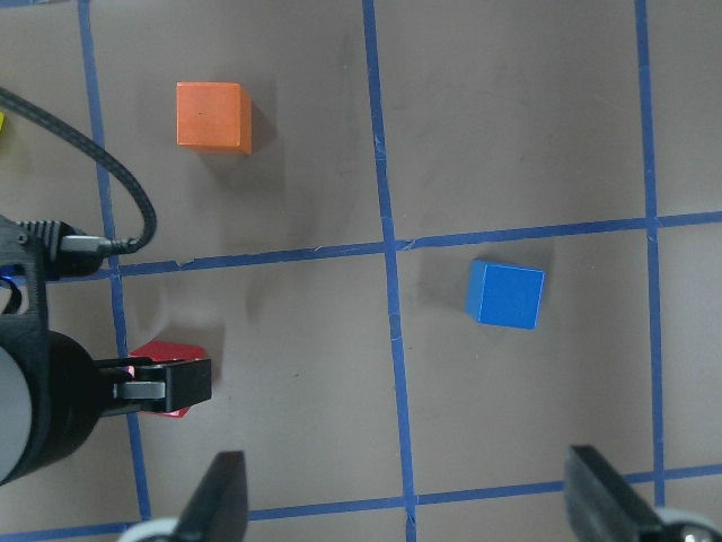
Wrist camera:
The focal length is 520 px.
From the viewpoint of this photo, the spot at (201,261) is 0.464 meters away.
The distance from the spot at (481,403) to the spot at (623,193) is 0.227 meters.
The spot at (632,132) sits 0.461 meters from the camera.
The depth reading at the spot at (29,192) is 0.456 meters.
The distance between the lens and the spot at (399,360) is 0.476 meters.
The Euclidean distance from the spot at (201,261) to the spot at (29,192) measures 0.159 meters.
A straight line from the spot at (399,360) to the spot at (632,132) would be 0.288 meters long.
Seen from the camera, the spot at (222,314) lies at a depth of 0.469 meters.
